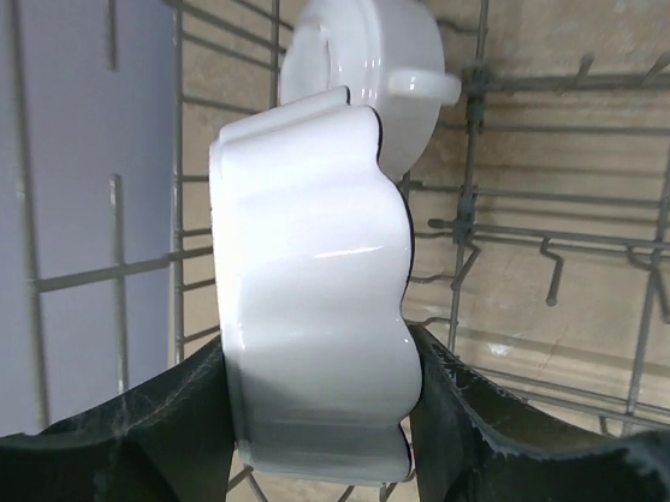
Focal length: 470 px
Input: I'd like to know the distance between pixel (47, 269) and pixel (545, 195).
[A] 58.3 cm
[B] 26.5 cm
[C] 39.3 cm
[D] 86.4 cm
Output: C
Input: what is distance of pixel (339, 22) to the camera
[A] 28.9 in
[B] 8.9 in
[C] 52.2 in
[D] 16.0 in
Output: B
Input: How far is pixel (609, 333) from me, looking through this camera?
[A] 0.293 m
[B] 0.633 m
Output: A
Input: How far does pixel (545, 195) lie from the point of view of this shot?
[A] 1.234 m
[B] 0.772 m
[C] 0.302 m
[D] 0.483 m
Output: C
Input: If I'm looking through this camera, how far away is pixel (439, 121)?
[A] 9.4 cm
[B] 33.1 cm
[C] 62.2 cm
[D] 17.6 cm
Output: B
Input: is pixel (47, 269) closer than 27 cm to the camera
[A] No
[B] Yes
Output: A
